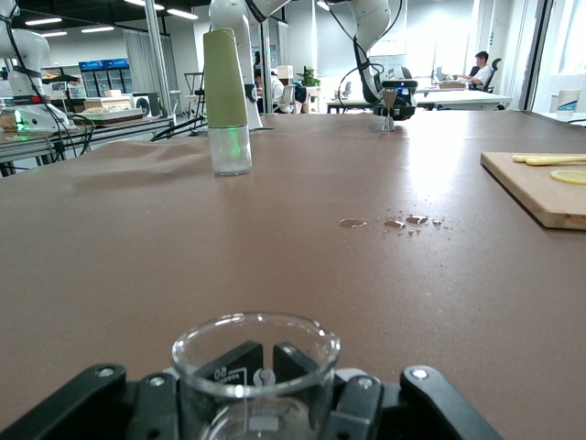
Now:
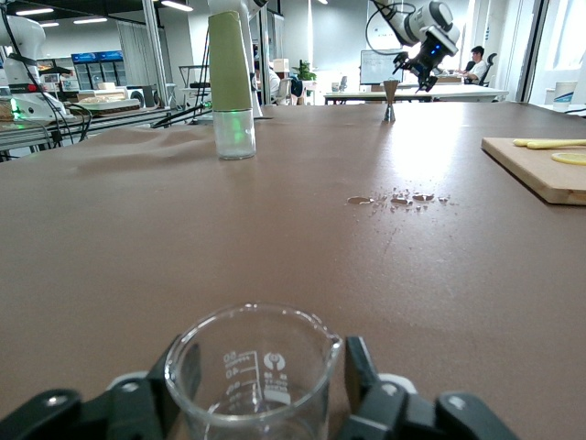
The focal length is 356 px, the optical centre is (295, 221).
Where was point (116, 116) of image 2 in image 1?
[119, 126]
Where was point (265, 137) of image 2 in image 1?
[263, 150]
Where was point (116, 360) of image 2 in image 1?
hidden
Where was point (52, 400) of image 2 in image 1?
on the gripper
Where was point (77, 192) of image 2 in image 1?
[69, 213]
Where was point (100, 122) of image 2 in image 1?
[103, 132]
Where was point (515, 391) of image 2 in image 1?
out of view
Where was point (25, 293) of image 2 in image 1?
[1, 330]
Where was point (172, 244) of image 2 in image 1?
[157, 273]
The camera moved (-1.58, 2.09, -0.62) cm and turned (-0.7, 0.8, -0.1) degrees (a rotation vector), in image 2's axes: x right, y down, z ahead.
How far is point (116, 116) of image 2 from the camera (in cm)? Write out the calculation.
In image 1: (119, 126)
Lens distortion: small
Without the rotation = (119, 126) rotated by (0.7, -0.8, 0.1) degrees = (112, 120)
Parallax in x = 112 - 116 = -4 px, too small to triangulate
Depth by eye ≈ 170.0 cm
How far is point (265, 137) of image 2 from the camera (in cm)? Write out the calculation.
In image 1: (263, 150)
Lens distortion: small
Without the rotation = (263, 150) rotated by (0.7, -0.8, 0.1) degrees = (258, 145)
Parallax in y = 145 - 137 = 8 px, too small to triangulate
Depth by eye ≈ 85.8 cm
